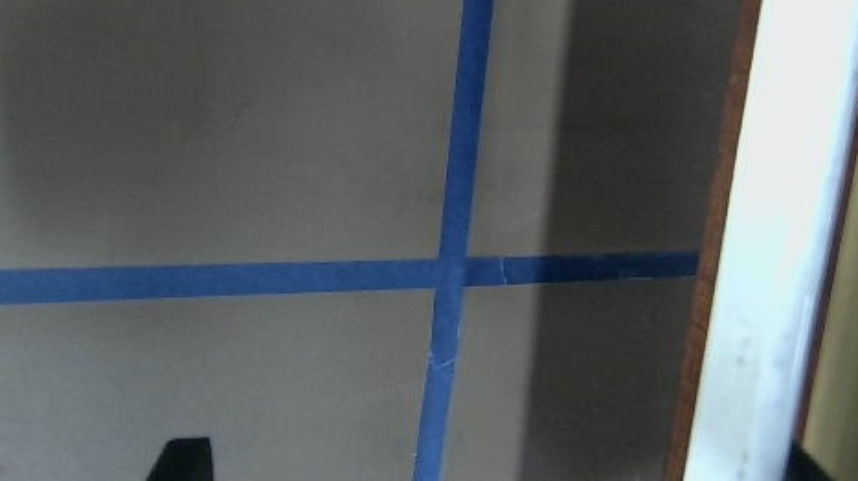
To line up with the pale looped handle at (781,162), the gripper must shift right.
